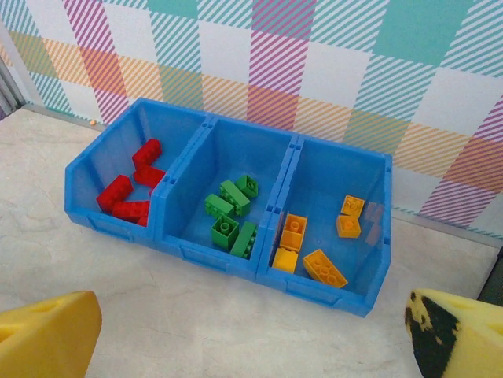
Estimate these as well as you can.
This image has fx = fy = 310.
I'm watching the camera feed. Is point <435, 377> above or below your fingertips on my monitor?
In the image, point <435, 377> is below the fingertips.
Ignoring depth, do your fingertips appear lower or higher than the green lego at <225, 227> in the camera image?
In the camera image, the fingertips appear lower than the green lego at <225, 227>.
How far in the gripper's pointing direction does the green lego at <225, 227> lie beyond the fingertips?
33.6 cm or so.
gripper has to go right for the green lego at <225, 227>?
no
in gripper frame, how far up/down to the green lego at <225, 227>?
Go 19.1 cm down.
